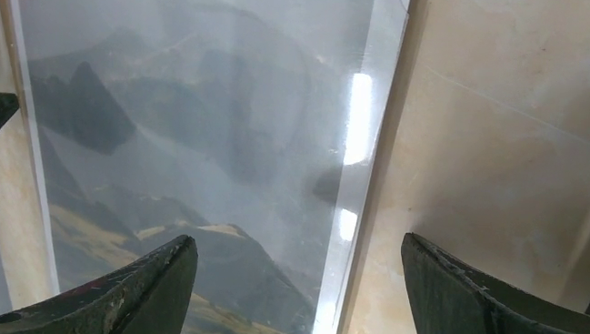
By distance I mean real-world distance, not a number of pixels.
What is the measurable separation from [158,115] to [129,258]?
0.119 meters

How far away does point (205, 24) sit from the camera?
0.182 meters

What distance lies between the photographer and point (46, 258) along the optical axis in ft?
1.294

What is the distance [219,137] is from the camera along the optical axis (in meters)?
0.193

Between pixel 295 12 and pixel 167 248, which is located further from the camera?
pixel 295 12

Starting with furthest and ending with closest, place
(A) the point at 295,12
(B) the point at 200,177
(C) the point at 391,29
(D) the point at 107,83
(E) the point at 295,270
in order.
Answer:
(D) the point at 107,83, (B) the point at 200,177, (E) the point at 295,270, (A) the point at 295,12, (C) the point at 391,29

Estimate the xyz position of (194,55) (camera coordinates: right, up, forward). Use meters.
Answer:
(-0.048, 0.053, 0.191)

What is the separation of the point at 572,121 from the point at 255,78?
117 mm

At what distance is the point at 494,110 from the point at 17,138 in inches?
15.56

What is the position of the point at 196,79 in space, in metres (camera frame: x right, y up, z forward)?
(-0.047, 0.042, 0.194)

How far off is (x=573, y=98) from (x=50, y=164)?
1.152 ft

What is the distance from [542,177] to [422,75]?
0.049 m

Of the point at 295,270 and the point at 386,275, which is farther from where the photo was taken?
the point at 295,270

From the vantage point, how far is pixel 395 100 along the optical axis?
0.452ft

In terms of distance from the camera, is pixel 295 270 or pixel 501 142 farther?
pixel 295 270

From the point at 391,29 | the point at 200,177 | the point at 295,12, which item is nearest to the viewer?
the point at 391,29

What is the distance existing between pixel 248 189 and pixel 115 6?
12.7cm

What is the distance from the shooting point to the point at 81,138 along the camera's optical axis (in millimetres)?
280

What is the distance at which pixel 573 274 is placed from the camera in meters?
0.115

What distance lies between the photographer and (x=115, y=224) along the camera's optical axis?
0.918 ft

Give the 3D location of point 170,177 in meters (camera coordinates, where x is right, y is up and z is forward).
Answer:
(-0.070, -0.006, 0.226)

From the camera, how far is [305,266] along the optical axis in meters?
0.178

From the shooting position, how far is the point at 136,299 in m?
0.095
